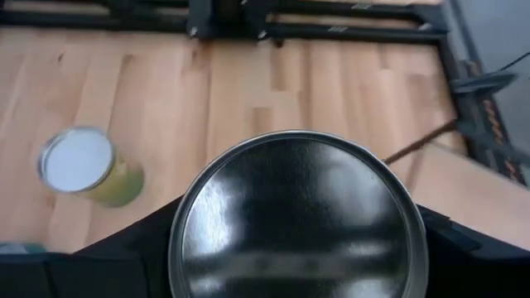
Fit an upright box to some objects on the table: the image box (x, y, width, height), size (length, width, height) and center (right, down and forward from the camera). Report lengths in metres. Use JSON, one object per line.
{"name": "yellow green can", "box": [37, 127, 107, 80], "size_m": [0.070, 0.065, 0.097], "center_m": [-0.184, 0.027, 0.301]}

